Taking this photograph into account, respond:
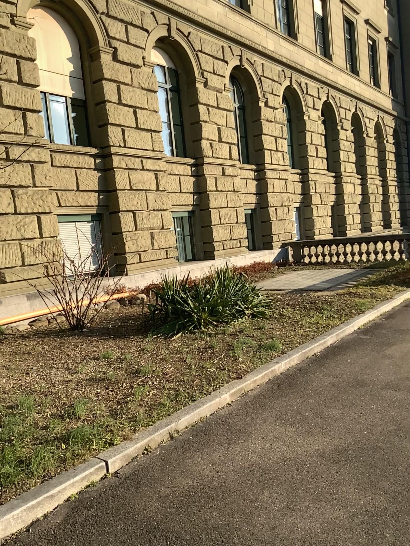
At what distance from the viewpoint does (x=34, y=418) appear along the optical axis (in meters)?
3.69

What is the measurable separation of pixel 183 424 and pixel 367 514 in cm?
164

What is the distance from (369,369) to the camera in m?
4.76

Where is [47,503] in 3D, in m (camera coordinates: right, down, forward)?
(-0.94, 1.42, 2.72)

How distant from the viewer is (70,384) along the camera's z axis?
4508 mm

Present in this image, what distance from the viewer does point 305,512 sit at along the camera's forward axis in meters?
2.53

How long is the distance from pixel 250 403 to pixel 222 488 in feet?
4.45

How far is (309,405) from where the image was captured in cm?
397

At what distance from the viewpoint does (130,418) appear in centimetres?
374

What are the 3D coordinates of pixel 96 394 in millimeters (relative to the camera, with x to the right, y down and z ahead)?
(-1007, 1191, 4230)

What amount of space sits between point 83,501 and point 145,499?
39cm

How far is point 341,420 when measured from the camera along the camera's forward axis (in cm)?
361

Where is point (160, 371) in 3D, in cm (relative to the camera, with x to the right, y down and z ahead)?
(-46, 110, 479)

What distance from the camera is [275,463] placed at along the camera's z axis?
9.99ft

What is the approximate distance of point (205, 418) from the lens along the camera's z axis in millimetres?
3852
